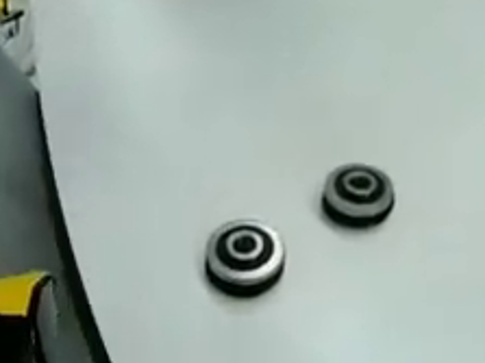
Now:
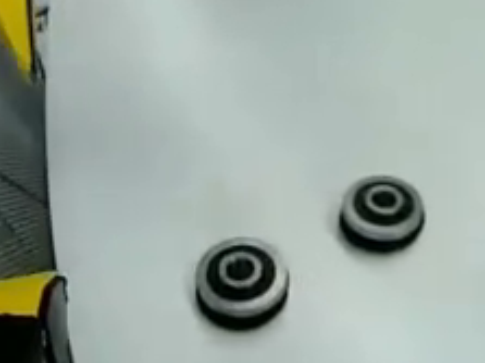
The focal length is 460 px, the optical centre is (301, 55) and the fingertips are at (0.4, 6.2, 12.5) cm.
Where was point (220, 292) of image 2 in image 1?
[228, 264]
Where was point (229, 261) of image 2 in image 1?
[235, 238]
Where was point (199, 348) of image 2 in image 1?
[211, 314]
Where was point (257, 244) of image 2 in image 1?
[257, 224]
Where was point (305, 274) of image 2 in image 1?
[295, 248]
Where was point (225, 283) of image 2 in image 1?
[232, 256]
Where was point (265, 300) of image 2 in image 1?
[266, 270]
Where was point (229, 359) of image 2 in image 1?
[238, 325]
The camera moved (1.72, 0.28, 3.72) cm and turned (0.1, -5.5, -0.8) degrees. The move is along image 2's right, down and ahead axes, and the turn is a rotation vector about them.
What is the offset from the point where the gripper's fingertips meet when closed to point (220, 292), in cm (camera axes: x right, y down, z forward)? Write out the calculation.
Match in image 1: (228, 264)
Lens distortion: significant, but it mostly cancels in the depth
Corrected for the turn = (228, 264) rotated by (-0.1, 5.5, 0.8) degrees = (270, 262)
Parallax in x = 270 − 220 = 50 px
Pixels from centre = 270 − 301 = -31 px
Depth = (focal length × move right − pixels from centre × move ahead) ÷ parallax = (460 × 1.72 − (-31) × 3.72) ÷ 50 = (791.2 − (-115.32)) ÷ 50 = 906.52 ÷ 50 = 18.1 cm
Right of the camera ≈ -3.5 cm
Down from the camera ≈ 10.4 cm
From the fingertips = (right, down, depth) − fingertips = (-3.5, 10.4, 18.1) − (0.4, 6.2, 12.5) = (-3.9, 4.2, 5.6) cm
Between the fingers? no
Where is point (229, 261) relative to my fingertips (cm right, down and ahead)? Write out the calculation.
Match in image 1: (235, 238)
Lens distortion: significant, but it mostly cancels in the depth
Corrected for the turn = (235, 238) rotated by (-0.1, 5.5, 0.8) degrees = (277, 237)
Parallax in x = 277 − 229 = 48 px
Pixels from centre = 277 − 301 = -24 px
Depth = (focal length × move right − pixels from centre × move ahead) ÷ parallax = (460 × 1.72 − (-24) × 3.72) ÷ 48 = (791.2 − (-89.28)) ÷ 48 = 880.48 ÷ 48 = 18.3 cm
Right of the camera ≈ -3.1 cm
Down from the camera ≈ 8.9 cm
From the fingertips = (right, down, depth) − fingertips = (-3.1, 8.9, 18.3) − (0.4, 6.2, 12.5) = (-3.5, 2.7, 5.8) cm
Between the fingers? no
